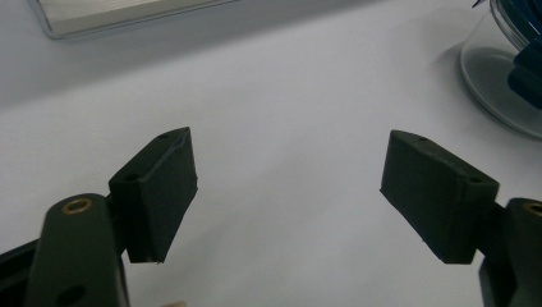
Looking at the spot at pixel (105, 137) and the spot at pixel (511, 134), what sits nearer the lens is the spot at pixel (105, 137).
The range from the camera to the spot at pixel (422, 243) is 16.5 cm.
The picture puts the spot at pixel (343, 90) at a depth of 22.0 cm.
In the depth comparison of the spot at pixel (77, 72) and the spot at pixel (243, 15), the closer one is the spot at pixel (77, 72).
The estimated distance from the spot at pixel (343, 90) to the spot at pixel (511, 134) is 15.3 cm.
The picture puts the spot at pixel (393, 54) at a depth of 25.7 cm.
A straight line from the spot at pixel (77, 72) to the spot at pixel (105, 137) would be 5.6 cm long.
